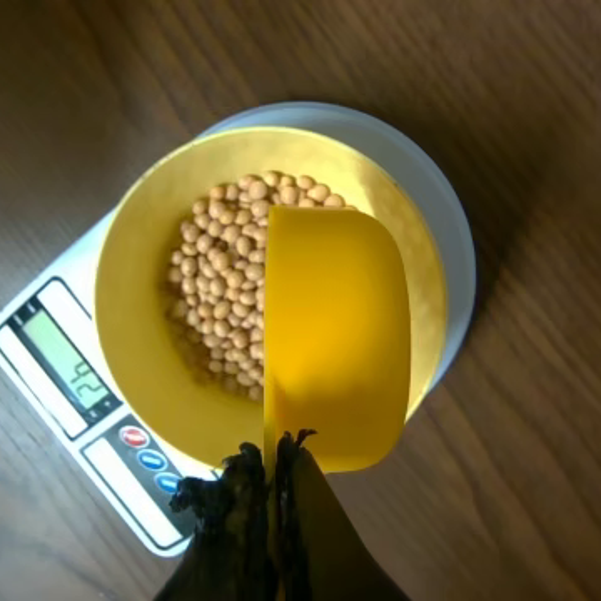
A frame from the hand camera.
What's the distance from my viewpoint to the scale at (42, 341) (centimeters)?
26.4 centimeters
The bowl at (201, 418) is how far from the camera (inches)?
8.2 inches
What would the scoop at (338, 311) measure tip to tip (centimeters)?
6.0 centimeters
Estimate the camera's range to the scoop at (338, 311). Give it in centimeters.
11.8 centimeters
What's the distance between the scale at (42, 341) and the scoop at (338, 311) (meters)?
0.190 meters
